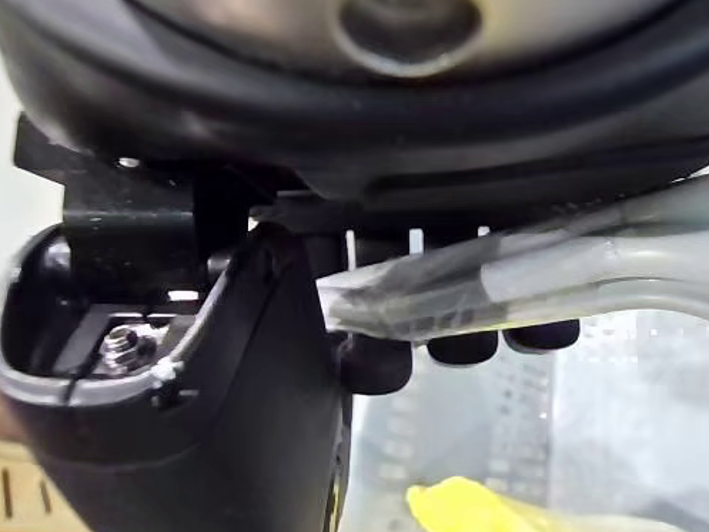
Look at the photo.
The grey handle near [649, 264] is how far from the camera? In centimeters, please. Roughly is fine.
6 cm

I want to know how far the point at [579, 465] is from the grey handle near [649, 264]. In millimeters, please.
323 mm

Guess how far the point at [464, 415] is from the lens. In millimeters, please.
312 mm

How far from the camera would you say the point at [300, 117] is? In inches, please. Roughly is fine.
2 in

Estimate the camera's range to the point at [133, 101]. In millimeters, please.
50 mm

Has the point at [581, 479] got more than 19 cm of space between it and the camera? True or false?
true

